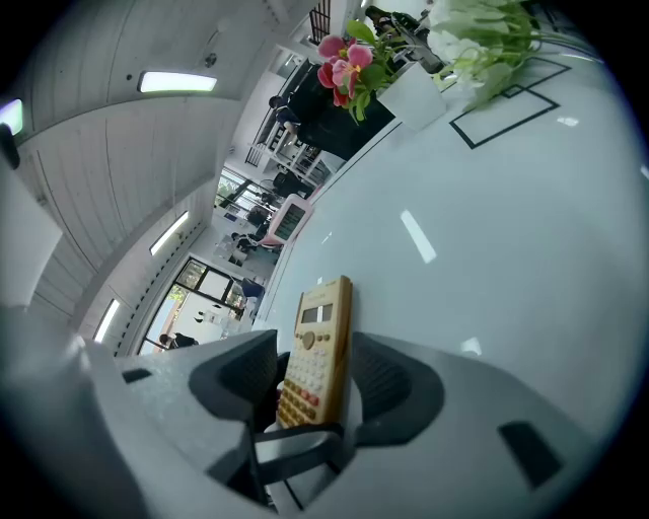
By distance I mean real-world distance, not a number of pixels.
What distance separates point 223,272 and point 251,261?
89.6 centimetres

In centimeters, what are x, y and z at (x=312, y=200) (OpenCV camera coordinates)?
(-1.4, -18.8, 47.1)

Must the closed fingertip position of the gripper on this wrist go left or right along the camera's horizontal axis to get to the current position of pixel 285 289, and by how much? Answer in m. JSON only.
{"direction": "left", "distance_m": 0.061}

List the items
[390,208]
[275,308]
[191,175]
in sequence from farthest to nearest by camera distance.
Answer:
[191,175]
[275,308]
[390,208]

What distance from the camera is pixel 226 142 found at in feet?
8.613

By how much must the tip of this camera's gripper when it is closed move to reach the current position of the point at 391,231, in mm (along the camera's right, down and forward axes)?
(74, -78, 23)

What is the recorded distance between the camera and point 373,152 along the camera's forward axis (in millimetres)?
234

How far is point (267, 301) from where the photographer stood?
1.338 feet

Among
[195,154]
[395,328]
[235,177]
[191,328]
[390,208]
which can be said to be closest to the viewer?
[395,328]

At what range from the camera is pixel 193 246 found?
368.2cm

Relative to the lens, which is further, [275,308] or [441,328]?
[275,308]

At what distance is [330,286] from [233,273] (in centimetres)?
460.7

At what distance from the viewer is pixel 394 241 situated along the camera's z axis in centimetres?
12.2

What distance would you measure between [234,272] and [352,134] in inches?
171.69

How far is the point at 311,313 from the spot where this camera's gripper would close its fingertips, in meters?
0.024

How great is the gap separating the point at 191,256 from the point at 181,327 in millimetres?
1983

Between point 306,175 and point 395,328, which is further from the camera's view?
point 306,175

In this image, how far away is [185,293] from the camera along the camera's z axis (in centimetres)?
324.5

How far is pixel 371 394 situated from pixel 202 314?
442.7cm

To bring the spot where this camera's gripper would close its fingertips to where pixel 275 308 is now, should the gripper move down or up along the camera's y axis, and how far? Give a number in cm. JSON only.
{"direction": "down", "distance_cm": 5.7}

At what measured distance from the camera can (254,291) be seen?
8.333 feet

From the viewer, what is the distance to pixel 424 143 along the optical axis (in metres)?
0.127

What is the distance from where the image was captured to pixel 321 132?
70.9 centimetres

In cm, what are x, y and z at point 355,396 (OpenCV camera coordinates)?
(2.6, 9.4, 8.2)

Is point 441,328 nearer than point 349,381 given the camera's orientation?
Yes

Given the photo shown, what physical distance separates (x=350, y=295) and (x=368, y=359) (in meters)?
0.063

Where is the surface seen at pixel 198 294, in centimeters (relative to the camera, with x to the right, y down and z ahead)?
(-319.2, 95.4, 345.8)
